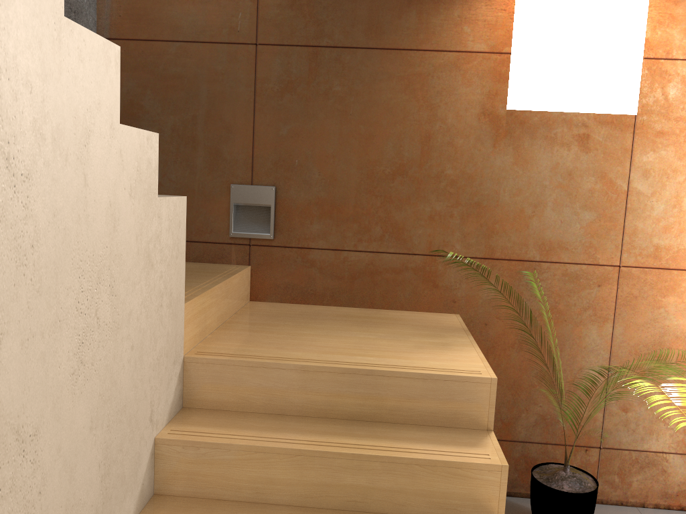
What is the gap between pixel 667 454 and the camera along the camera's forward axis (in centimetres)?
294

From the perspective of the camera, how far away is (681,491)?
117 inches

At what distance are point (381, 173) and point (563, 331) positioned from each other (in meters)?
1.18

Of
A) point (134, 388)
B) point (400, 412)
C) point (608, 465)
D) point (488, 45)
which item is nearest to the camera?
point (134, 388)

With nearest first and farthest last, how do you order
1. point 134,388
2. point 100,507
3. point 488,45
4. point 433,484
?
point 100,507 < point 134,388 < point 433,484 < point 488,45

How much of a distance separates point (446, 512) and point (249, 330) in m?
1.05

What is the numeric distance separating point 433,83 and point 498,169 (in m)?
0.51

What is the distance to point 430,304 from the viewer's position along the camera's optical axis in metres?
2.94

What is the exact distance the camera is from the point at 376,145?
9.42ft

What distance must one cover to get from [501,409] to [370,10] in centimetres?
205

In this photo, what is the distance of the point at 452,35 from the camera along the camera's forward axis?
2.79m

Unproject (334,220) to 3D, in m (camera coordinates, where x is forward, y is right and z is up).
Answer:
(2.93, -0.04, 0.18)

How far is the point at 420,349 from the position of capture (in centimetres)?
225

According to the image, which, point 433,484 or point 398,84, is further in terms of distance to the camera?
point 398,84

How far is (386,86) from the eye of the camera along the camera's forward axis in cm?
284

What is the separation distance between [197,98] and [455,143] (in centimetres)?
127

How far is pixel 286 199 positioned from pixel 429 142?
746 mm

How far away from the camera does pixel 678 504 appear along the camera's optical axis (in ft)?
9.74

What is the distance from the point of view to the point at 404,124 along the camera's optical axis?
2.85m

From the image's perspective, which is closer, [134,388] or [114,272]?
[114,272]

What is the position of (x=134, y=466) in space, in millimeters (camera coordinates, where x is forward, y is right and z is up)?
(1642, -577, -579)

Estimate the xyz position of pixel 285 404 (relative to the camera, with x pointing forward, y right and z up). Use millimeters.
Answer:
(2006, -193, -499)
